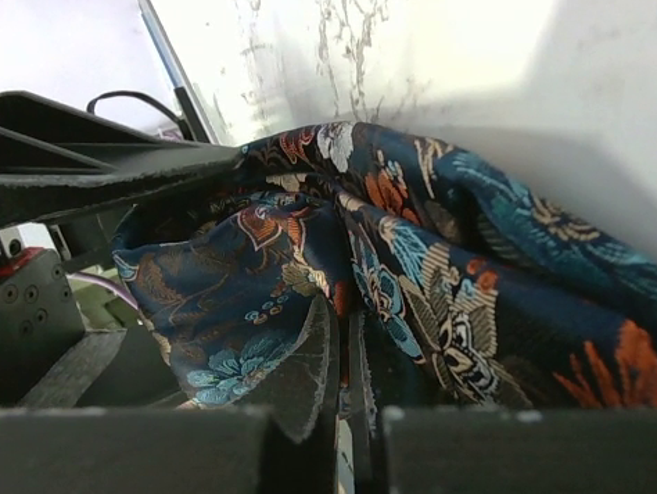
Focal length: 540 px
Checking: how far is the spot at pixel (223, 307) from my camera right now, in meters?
0.141 m.

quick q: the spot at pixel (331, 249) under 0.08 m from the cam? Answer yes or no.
No.

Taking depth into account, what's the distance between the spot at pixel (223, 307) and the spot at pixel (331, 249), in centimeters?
3.5 cm.

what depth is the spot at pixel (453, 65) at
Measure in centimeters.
7.1 cm.

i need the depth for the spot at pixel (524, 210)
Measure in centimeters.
6.4 cm.

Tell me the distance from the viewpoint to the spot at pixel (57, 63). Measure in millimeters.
688 mm.

